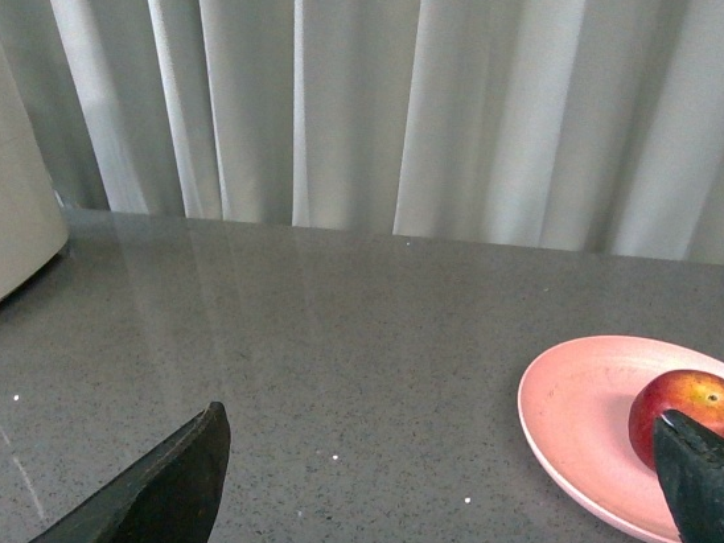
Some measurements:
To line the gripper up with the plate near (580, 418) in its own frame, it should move 15.4 centimetres to the right and 22.8 centimetres down.
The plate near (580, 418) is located 38.0 centimetres from the end effector's fingertips.
